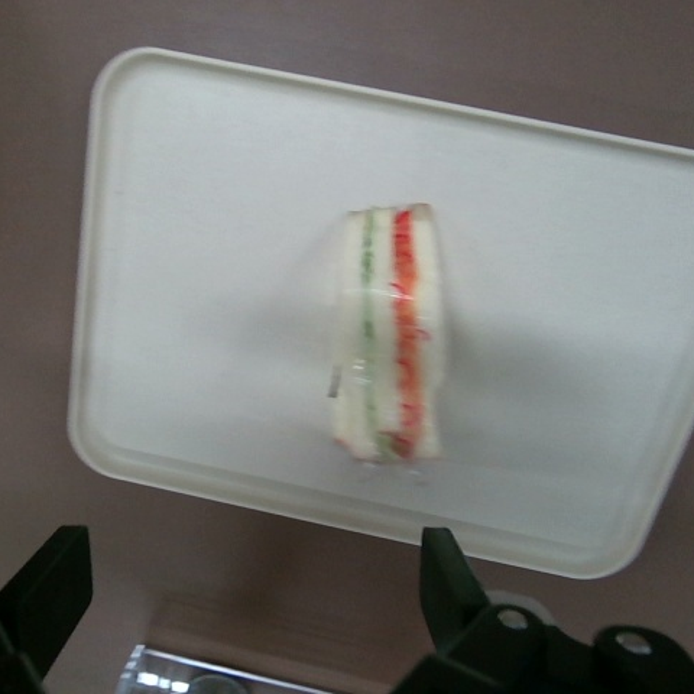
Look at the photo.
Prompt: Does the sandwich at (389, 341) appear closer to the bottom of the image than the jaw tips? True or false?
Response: false

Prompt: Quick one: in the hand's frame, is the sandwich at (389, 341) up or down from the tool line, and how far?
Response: up by 3.6 cm

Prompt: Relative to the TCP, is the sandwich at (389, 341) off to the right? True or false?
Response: true

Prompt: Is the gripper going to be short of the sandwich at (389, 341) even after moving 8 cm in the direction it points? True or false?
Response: true

